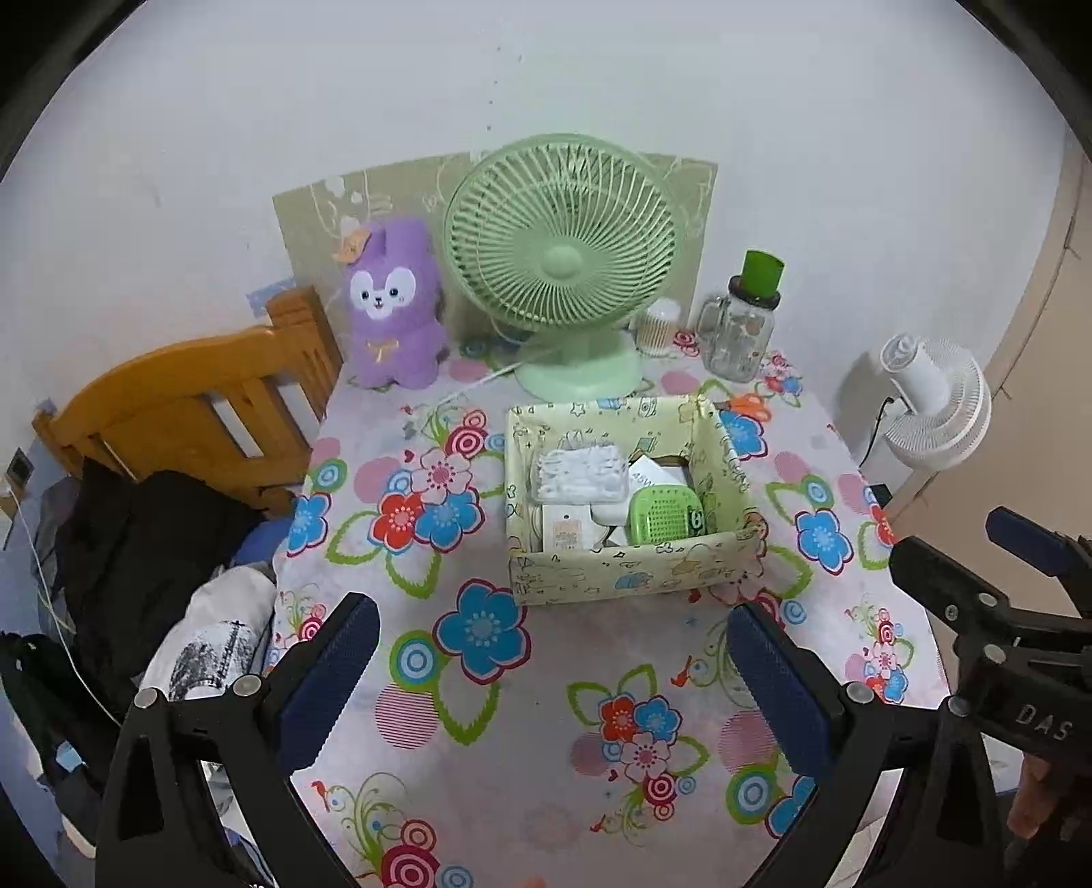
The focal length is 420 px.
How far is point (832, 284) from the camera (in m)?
0.58
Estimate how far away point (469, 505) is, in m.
0.43
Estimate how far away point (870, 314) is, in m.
0.63
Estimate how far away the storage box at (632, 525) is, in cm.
37.7
